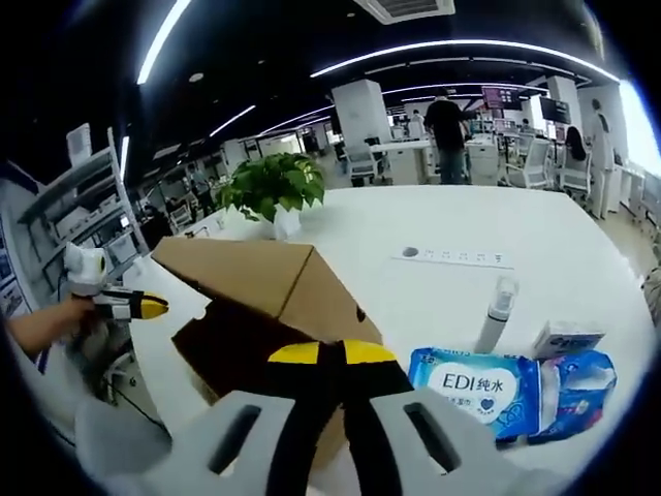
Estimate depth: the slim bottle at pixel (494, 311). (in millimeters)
I'd say 186 millimeters.
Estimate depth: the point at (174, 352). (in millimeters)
I'd say 342 millimeters.
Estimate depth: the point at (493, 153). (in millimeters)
I'd say 2063 millimeters.
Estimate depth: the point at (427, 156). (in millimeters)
I'd say 3051 millimeters.
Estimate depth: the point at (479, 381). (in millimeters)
I'd say 161 millimeters.
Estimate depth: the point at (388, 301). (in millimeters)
I'd say 375 millimeters.
